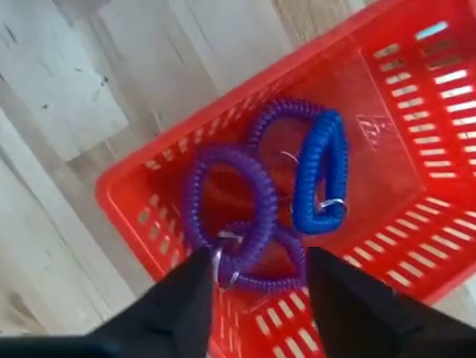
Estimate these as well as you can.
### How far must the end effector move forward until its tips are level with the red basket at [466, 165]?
Approximately 6.9 cm.

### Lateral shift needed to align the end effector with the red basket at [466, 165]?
10.2 cm to the right, roughly.

